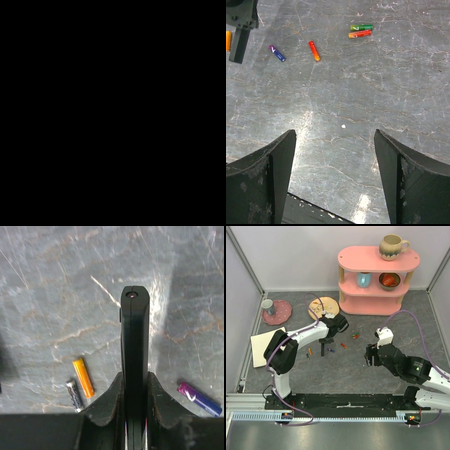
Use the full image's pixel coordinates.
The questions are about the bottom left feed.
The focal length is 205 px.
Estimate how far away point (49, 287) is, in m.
0.196
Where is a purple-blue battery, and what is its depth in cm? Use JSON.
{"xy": [200, 398], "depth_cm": 18.0}
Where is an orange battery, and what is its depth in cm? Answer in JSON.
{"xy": [83, 377], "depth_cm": 21.3}
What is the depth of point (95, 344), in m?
0.203
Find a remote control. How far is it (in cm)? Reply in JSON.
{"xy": [134, 346], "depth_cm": 9.1}
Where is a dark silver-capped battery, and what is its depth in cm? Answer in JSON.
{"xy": [74, 394], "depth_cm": 22.8}
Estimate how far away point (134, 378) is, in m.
0.100
